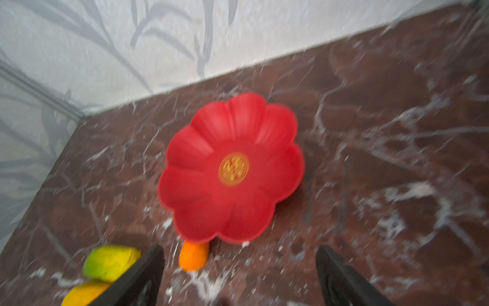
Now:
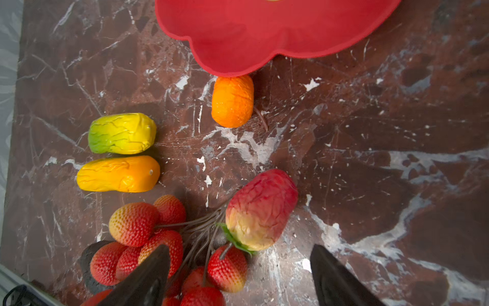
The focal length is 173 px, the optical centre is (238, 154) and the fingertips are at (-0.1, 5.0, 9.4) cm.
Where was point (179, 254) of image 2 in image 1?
out of view
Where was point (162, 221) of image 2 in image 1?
out of view
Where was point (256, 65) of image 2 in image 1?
[207, 238]
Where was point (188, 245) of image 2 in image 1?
out of view
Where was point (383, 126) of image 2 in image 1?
[283, 281]
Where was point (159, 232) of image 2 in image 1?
out of view
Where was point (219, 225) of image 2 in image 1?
out of view
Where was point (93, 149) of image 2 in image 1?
[86, 273]
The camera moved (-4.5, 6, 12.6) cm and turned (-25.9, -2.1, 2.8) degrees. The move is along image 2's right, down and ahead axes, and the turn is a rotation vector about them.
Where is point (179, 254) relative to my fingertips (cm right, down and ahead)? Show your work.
In image 1: out of view, so can't triangulate
Depth ≈ 15.6 cm
Right of the camera ≈ -5.2 cm
Down from the camera ≈ 8.5 cm
Offset = (right, down, depth) - fingertips = (-5.2, 8.5, 15.6) - (-0.1, 5.0, 9.4) = (-5.1, 3.5, 6.2) cm
If I closed now, would that point be between the fingertips? no
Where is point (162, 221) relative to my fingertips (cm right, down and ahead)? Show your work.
In image 1: out of view, so can't triangulate
Depth ≈ 17.9 cm
Right of the camera ≈ -7.8 cm
Down from the camera ≈ 6.5 cm
Offset = (right, down, depth) - fingertips = (-7.8, 6.5, 17.9) - (-0.1, 5.0, 9.4) = (-7.7, 1.5, 8.5) cm
If I closed now, would that point be between the fingertips? no
